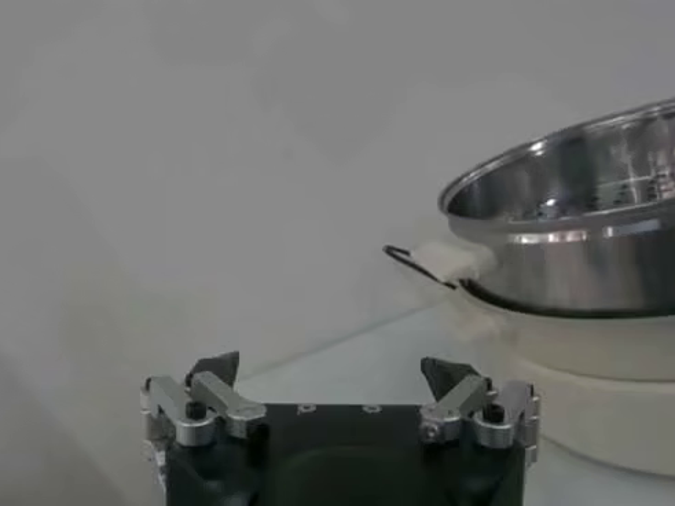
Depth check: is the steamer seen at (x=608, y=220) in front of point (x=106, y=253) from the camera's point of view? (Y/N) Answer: Y
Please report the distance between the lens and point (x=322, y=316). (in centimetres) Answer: About 67.3 cm
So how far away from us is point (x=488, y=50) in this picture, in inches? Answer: About 24.9 in
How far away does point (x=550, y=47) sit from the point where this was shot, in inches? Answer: About 25.6 in
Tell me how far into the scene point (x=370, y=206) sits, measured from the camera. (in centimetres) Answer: About 65.0 cm
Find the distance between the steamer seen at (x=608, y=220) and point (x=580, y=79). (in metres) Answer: About 0.474 m
